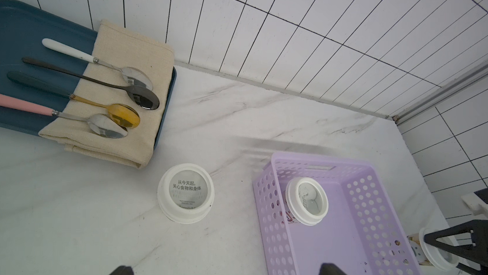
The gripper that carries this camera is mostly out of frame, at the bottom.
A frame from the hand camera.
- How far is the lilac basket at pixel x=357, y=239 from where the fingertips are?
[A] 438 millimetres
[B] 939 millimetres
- [A] 438 millimetres
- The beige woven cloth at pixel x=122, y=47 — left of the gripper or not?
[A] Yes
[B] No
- [A] Yes
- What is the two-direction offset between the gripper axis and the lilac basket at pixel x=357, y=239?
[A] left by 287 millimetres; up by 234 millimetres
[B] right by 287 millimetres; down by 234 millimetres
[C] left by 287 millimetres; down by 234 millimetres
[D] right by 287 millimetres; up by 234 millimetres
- [B] right by 287 millimetres; down by 234 millimetres
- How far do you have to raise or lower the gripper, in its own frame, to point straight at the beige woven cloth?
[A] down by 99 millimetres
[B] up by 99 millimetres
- [B] up by 99 millimetres
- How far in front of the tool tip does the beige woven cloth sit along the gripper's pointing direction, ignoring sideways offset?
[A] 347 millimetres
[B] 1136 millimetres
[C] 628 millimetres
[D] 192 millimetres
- [A] 347 millimetres
